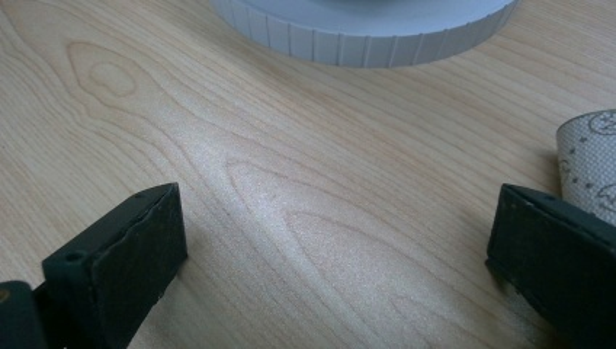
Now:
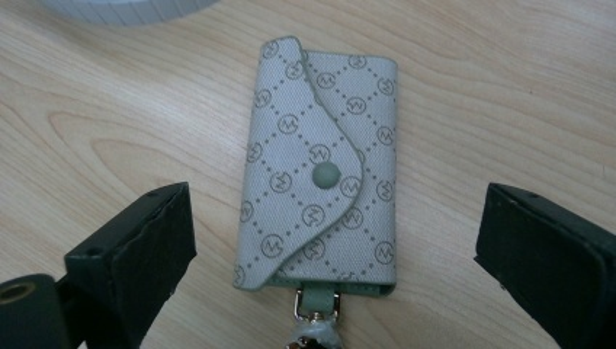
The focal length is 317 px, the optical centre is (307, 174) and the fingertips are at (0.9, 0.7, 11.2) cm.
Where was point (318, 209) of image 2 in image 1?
out of view
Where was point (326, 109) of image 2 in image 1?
out of view
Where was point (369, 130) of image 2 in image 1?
out of view
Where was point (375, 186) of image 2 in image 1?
out of view
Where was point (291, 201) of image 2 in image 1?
out of view
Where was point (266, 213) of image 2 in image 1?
out of view
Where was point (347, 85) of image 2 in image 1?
out of view
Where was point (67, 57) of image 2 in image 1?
[260, 92]
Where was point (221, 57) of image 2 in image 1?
[471, 123]
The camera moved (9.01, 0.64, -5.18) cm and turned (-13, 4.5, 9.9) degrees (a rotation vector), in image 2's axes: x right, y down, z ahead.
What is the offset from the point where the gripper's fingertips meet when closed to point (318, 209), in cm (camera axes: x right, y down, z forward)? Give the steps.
Match in image 1: out of view, so can't triangulate
Depth ≈ 12.0 cm
Right of the camera = (x − centre x) × depth / focal length = (318 − 307) × 12.0 / 317 = 0.4 cm
Down from the camera = (y − centre y) × depth / focal length = (209 − 174) × 12.0 / 317 = 1.3 cm
From the fingertips = (right, down, depth) − fingertips = (0.4, 1.3, 12.0) − (0.9, 0.7, 11.2) = (-0.5, 0.6, 0.8) cm
Between the fingers? maybe
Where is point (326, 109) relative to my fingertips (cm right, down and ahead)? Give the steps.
Match in image 1: out of view, so can't triangulate
Depth ≈ 12.8 cm
Right of the camera = (x − centre x) × depth / focal length = (326 − 307) × 12.8 / 317 = 0.8 cm
Down from the camera = (y − centre y) × depth / focal length = (109 − 174) × 12.8 / 317 = -2.6 cm
From the fingertips = (right, down, depth) − fingertips = (0.8, -2.6, 12.8) − (0.9, 0.7, 11.2) = (-0.1, -3.3, 1.6) cm
Between the fingers? no
